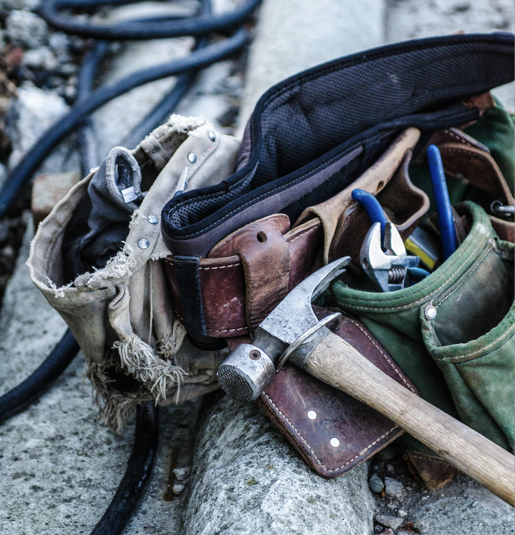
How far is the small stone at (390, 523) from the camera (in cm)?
82.5
